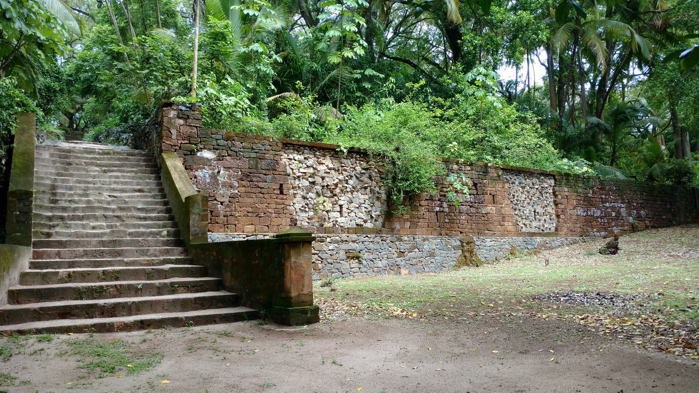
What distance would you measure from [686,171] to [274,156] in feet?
55.6

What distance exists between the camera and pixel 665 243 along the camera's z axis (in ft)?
45.0

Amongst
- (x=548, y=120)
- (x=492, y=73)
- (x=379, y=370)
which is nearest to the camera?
(x=379, y=370)

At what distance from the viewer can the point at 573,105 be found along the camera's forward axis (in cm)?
2214

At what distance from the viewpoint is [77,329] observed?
4953 millimetres

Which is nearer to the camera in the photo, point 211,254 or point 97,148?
point 211,254

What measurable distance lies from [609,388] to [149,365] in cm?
350

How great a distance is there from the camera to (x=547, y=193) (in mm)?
14875

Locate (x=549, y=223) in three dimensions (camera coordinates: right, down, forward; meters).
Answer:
(6.16, 0.83, 14.87)

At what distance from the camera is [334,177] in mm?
10789

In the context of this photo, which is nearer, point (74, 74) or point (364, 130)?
point (364, 130)

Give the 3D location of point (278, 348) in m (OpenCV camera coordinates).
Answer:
(-0.67, 1.43, 4.54)

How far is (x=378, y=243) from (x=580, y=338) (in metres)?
6.61

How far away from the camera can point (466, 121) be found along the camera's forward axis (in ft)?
47.4

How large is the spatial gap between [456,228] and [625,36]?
13.0m

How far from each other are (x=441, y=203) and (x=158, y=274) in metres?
7.92

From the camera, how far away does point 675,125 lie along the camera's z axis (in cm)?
2200

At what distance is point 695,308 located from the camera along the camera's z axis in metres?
5.52

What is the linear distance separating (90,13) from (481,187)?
24.2 m

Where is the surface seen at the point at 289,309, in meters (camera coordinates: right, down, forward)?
(-0.67, 1.25, 5.34)

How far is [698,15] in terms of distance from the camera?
50.1 feet

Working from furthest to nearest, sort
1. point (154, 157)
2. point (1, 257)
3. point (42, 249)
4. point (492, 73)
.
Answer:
point (492, 73) > point (154, 157) > point (42, 249) > point (1, 257)

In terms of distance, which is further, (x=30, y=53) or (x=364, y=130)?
(x=364, y=130)
